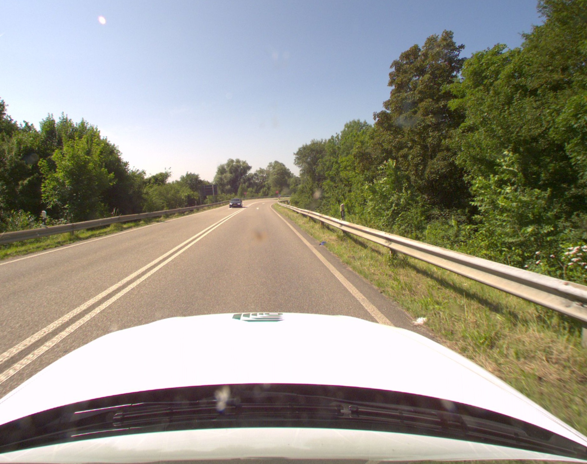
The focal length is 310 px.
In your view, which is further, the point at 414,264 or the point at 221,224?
the point at 221,224

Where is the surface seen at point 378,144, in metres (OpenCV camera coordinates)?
(5.83, -6.14, 22.31)

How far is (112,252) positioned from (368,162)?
19.4 m

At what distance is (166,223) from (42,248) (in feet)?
29.8

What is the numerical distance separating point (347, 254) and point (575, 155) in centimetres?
783

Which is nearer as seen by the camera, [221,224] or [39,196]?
[221,224]

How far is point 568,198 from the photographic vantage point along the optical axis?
11.1 m

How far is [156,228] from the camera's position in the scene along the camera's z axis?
1533cm

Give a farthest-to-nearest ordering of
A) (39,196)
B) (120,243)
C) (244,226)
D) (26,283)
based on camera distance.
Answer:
(39,196) → (244,226) → (120,243) → (26,283)

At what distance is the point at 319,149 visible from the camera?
65650 mm

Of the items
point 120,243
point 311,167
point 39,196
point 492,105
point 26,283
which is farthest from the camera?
point 311,167

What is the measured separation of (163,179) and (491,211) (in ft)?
151

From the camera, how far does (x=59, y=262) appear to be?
7166mm

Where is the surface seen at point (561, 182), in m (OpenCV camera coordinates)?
(9.65, -1.88, 12.57)

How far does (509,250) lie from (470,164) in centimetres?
653

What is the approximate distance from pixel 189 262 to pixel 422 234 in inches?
399

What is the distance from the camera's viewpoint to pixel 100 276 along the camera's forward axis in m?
5.93

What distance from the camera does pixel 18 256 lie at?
8006 millimetres

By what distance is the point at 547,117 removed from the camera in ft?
28.8

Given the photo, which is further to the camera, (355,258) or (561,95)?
(561,95)

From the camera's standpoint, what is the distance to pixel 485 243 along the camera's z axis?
8.93 m

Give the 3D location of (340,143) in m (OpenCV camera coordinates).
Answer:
(8.46, -16.45, 58.29)

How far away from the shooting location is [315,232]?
12592 mm
